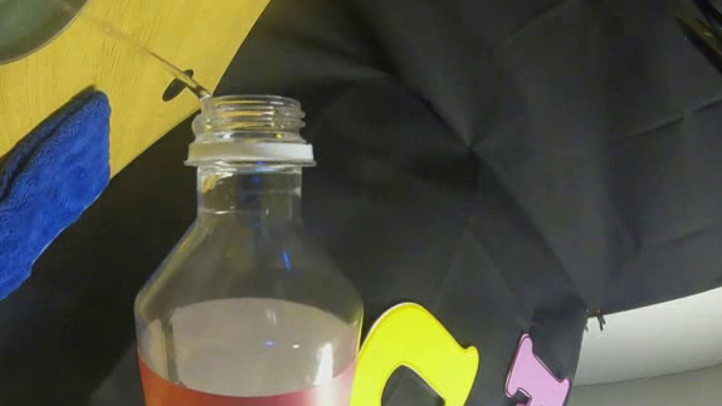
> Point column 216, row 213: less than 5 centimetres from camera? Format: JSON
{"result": false}
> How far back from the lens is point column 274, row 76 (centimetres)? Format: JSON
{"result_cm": 61.9}
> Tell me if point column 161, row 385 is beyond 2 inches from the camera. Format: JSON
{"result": true}
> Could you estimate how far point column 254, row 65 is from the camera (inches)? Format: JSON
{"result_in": 24.0}
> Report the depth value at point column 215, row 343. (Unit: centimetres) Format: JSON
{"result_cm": 7.7}
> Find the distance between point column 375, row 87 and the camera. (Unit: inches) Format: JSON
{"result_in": 26.7}
